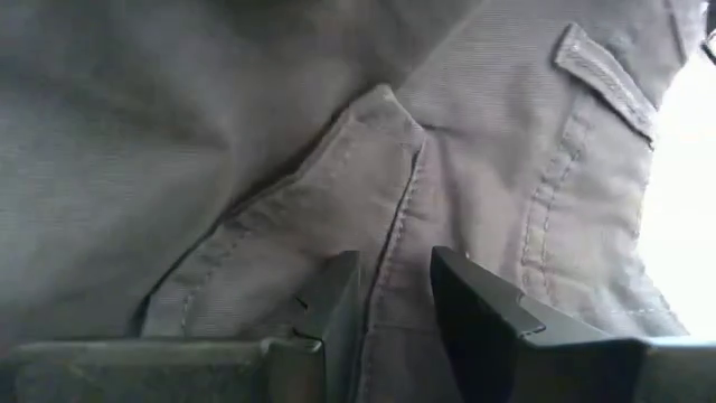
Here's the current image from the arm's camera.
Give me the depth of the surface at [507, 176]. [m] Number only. 0.129
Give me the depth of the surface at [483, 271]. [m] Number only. 0.087
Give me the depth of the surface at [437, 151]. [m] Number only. 0.120
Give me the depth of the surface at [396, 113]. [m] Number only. 0.113
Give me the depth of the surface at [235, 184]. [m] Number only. 0.099
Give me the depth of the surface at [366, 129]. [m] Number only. 0.111
